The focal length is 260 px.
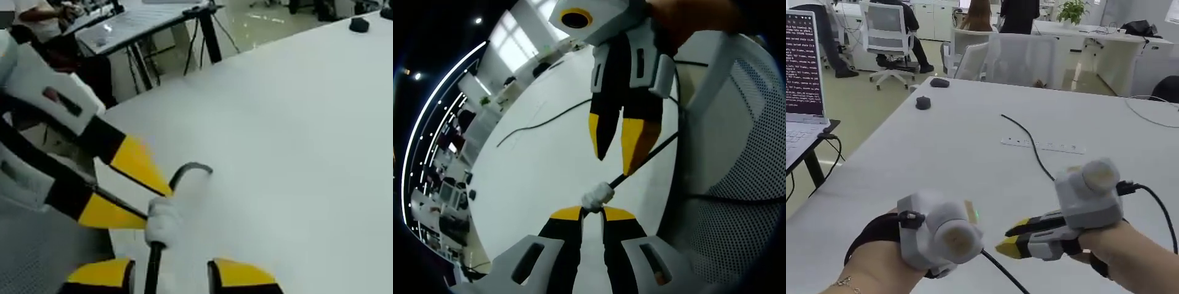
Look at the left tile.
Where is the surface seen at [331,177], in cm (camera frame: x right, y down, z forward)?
(16.2, 3.6, 28.0)

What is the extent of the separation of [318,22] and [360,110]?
11.331ft

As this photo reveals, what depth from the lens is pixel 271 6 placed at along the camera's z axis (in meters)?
4.054

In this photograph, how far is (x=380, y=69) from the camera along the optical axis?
16.88 inches

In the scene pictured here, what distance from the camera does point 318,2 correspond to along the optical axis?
296.9cm

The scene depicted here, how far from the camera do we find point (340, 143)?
31.6cm

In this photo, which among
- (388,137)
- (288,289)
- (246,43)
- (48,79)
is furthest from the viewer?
(246,43)

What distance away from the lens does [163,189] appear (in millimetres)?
157

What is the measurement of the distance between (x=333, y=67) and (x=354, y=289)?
1.436ft

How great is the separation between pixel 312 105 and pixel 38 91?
1.267 ft

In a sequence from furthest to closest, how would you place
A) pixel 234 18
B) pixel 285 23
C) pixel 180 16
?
1. pixel 234 18
2. pixel 285 23
3. pixel 180 16

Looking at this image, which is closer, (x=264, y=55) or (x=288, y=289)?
(x=288, y=289)

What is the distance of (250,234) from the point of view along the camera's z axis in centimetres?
25.4

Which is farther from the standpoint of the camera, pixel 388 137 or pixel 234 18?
pixel 234 18

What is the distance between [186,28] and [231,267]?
2074mm

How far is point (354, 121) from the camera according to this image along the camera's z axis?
1.115ft

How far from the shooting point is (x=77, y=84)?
13.5cm

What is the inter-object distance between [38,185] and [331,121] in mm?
375

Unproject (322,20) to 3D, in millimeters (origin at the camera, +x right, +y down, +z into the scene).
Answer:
(1808, -1774, 3057)

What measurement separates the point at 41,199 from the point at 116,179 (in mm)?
240

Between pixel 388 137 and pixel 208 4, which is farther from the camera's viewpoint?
pixel 208 4

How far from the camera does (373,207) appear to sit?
0.233m

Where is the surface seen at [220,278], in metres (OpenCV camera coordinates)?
(0.009, 0.048, 0.086)
